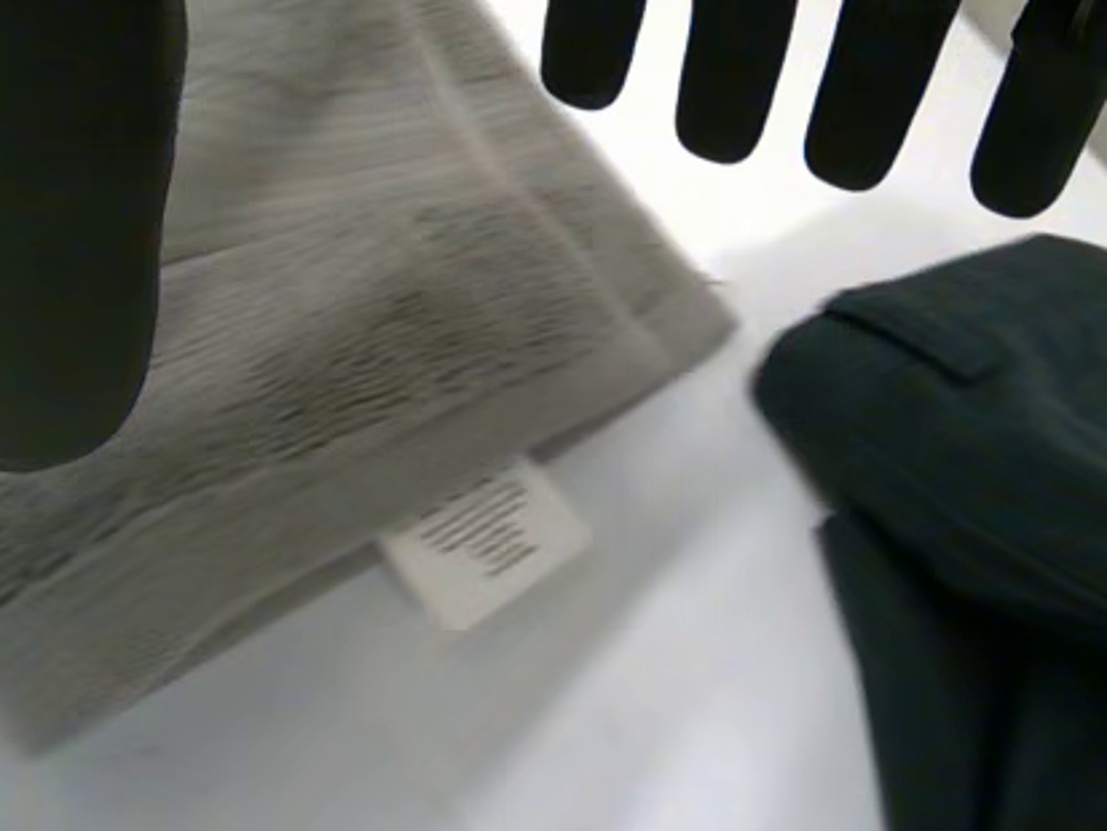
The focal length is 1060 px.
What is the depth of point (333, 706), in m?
0.201
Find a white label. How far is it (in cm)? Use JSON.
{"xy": [489, 540], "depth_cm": 23.8}
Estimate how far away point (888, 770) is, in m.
0.259
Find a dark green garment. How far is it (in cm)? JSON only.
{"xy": [1102, 580], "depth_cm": 22.0}
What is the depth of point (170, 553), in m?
0.191
